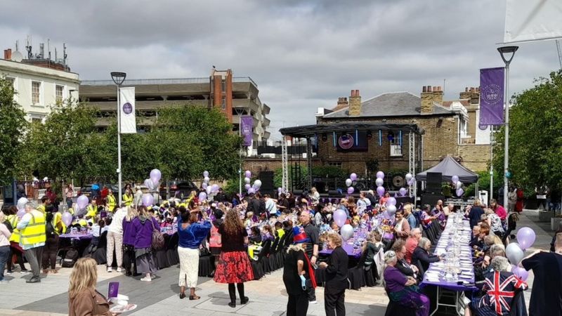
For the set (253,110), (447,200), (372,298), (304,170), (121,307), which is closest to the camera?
(121,307)

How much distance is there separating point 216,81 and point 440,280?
57665 mm

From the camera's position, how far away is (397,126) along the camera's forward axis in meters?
26.3

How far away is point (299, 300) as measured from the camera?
20.8 ft

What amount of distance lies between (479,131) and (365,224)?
1323 inches

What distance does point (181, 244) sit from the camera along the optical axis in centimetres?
856

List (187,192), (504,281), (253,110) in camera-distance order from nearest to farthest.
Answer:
(504,281)
(187,192)
(253,110)

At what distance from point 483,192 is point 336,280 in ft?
71.9

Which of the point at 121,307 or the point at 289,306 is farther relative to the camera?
the point at 289,306

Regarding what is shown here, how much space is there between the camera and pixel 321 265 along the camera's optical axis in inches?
253

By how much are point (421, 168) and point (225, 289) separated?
2406cm

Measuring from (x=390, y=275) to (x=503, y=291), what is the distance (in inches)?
50.8

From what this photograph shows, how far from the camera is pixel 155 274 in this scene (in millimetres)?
10656

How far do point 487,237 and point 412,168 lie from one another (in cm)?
1959

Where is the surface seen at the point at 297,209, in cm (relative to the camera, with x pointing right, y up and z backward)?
(50, -157, -1526)

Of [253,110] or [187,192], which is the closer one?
[187,192]

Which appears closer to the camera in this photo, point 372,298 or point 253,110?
point 372,298

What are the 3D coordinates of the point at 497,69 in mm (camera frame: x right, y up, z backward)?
(6633, 2698, -15320)

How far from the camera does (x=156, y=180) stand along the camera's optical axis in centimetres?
1869

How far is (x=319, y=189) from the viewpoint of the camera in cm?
3472

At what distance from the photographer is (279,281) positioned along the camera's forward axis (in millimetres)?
10109

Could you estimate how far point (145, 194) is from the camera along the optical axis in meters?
16.0

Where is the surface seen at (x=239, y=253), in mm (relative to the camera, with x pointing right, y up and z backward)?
(-649, -1515, -7910)
